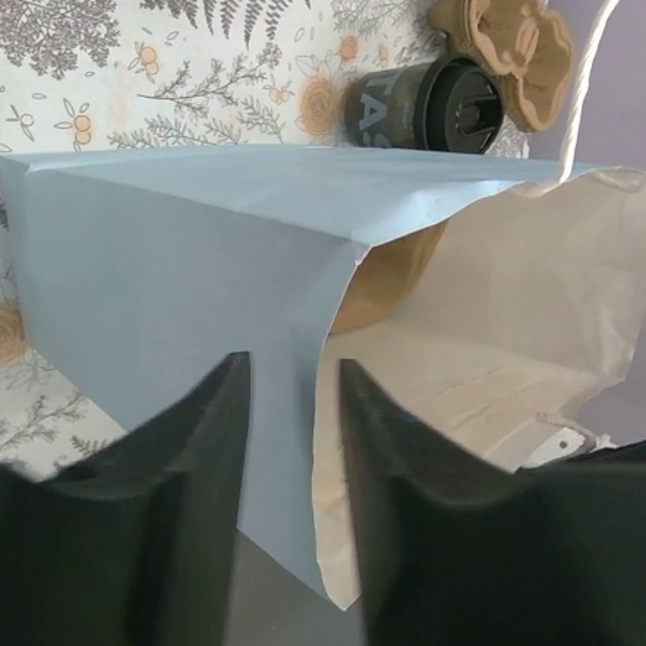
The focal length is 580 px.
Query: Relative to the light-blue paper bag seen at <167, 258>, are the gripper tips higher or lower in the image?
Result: The gripper tips are lower in the image.
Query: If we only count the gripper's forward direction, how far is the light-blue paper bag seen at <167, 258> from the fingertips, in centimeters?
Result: Approx. 4.9 cm.
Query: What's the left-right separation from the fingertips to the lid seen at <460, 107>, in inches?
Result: About 4.6 in right, I think.
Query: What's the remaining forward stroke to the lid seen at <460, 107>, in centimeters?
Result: Around 29.0 cm forward.
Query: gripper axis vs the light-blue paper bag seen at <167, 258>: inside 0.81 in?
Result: Nope
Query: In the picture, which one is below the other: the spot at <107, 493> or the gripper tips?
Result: The spot at <107, 493> appears below the gripper tips in the picture.
